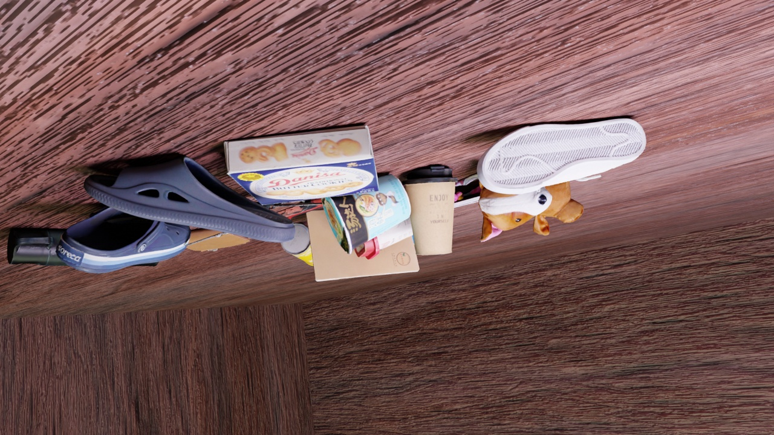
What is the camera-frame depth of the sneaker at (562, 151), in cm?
79.5
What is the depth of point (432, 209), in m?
0.879
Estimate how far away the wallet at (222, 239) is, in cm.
116.5
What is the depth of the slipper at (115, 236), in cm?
87.3
